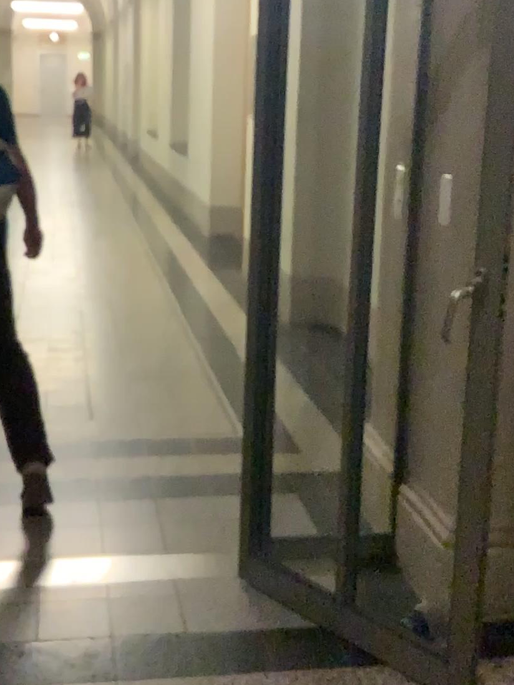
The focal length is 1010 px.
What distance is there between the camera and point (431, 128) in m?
2.87

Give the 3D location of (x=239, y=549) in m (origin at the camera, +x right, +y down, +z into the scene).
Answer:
(-0.06, 0.65, 3.27)

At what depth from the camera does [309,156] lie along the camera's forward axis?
4.51 metres

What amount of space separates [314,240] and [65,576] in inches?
79.5

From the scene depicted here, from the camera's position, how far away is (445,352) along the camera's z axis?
2.95 metres

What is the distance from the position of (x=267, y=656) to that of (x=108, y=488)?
1189 millimetres

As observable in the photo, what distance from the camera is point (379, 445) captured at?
9.53ft

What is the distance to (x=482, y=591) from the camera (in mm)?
2926

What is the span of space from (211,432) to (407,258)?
1.55 metres

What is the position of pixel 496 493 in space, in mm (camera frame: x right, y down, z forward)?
(660, 412, 2878)

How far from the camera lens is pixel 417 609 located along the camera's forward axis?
2812 millimetres

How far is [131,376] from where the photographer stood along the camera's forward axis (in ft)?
16.0

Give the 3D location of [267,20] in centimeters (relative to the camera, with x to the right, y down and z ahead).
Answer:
(3, -94, 287)

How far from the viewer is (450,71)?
278 cm

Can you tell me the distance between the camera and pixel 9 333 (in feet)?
11.6
